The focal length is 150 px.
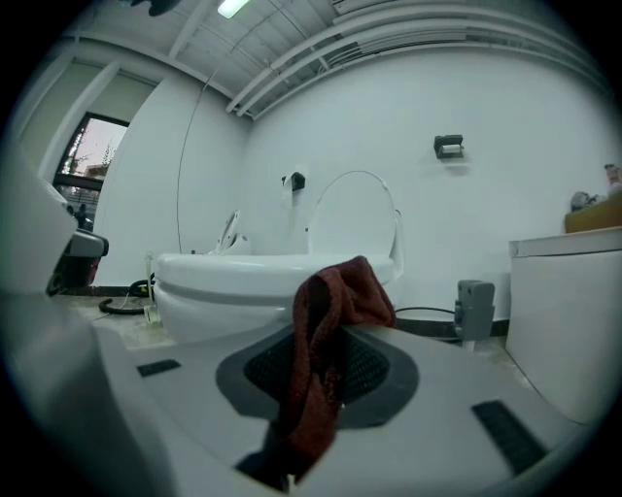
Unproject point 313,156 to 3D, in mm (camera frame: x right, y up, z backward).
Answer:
(-2, 772, -1153)

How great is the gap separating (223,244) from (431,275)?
1.46 meters

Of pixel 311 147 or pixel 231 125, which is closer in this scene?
pixel 311 147

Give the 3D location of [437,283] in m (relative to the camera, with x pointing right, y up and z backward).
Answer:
(0.660, -0.202, -0.632)

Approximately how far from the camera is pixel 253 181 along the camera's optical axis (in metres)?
1.64

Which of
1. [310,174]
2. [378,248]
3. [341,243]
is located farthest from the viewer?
[310,174]

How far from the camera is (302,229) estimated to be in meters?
1.15

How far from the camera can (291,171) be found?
1.28m

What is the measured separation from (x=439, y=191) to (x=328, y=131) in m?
1.01

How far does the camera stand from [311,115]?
4.005ft

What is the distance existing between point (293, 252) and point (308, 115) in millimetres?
1428

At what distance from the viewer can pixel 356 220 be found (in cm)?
54.5

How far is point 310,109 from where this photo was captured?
48.79 inches

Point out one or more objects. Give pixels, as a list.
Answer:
- dark red cloth (326, 341)

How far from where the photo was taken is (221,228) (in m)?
1.65

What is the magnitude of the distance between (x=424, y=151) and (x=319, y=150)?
2.634ft

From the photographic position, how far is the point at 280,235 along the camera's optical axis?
1.28 m

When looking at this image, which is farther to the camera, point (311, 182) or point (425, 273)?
point (311, 182)
